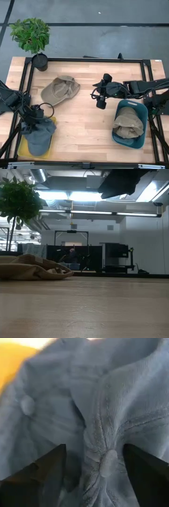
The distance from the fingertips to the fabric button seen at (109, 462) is 21 mm.
